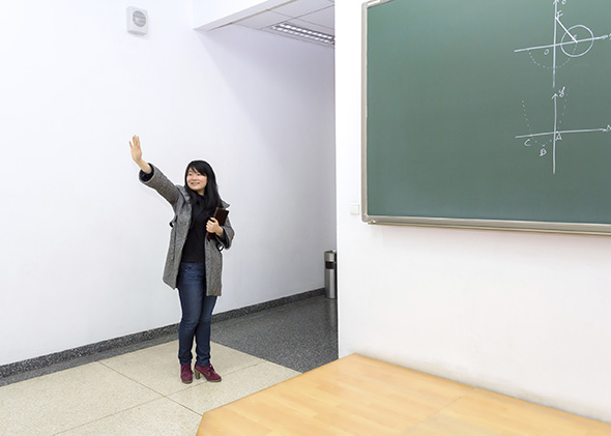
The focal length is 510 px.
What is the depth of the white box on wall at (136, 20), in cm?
404.7
